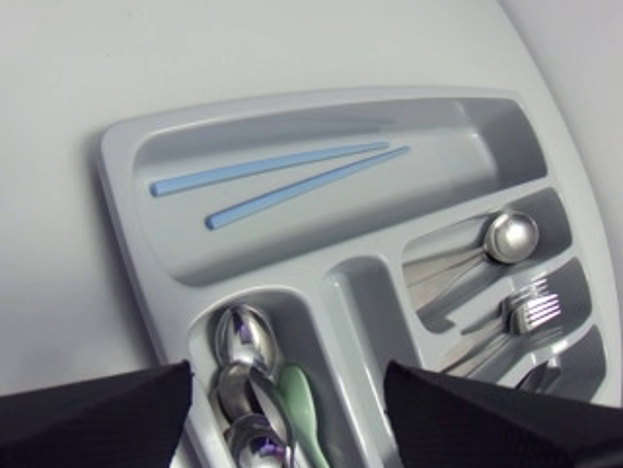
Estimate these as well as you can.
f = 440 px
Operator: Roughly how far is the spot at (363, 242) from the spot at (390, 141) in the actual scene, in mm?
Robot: 131
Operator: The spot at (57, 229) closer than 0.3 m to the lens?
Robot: Yep.
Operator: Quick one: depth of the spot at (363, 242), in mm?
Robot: 221
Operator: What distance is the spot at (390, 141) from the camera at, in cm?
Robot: 32.4
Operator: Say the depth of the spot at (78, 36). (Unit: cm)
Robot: 21.3
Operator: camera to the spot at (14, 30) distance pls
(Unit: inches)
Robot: 7.5
